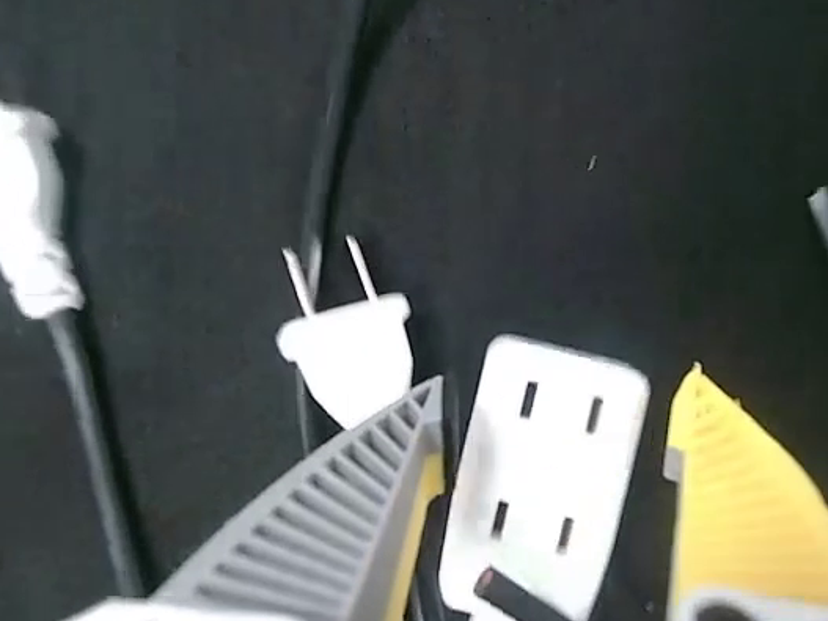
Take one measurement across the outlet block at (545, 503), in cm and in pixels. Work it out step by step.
Actual span ≈ 3.2 cm
Opposite edges: (456, 482), (619, 521)
Apparent span = √((619 − 456)² + (521 − 482)²) = 168 px
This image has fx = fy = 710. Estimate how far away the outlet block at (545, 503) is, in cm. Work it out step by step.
Distance = focal length × actual span / apparent span = 710 × 3.2 / 168 = 13.5 cm
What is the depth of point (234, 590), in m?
0.080
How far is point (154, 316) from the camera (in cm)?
13.5
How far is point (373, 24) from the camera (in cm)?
13.9
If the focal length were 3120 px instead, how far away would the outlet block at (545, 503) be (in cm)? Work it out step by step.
Distance = focal length × actual span / apparent span = 3120 × 3.2 / 168 = 59.4 cm
